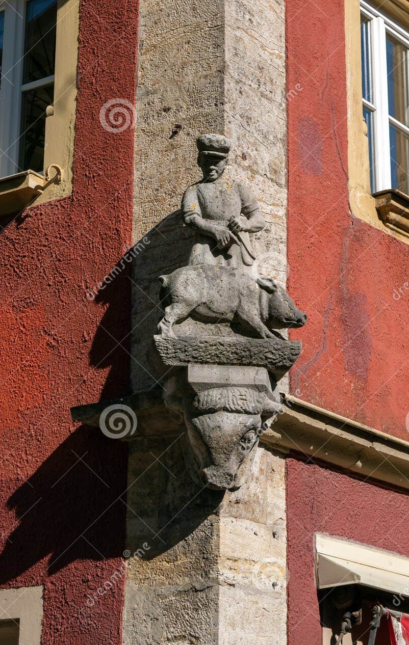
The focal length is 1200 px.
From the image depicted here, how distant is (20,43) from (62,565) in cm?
306

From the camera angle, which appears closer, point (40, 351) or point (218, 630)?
point (218, 630)

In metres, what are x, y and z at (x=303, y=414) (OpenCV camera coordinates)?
(0.44, 0.41, 5.26)

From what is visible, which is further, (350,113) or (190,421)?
(350,113)

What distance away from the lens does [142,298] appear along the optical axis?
17.6ft

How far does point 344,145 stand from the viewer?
621 centimetres

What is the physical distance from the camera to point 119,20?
6.01m

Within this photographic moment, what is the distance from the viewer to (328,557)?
207 inches

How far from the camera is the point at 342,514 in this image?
549cm

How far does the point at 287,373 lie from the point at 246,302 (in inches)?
21.0

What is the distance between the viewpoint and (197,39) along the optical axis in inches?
223

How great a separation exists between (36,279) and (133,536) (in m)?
1.48

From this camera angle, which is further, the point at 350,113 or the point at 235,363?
the point at 350,113

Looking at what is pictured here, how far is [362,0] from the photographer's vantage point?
23.6 ft

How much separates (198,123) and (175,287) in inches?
38.7

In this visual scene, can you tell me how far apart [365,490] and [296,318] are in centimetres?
115

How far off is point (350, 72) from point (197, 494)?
8.87 feet

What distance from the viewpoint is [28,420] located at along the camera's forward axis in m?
5.57

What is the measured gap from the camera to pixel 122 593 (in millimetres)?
4927

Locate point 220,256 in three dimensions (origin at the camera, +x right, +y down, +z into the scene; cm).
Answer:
(7, -28, 508)

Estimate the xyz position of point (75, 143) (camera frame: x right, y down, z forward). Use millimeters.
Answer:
(-638, -886, 5953)
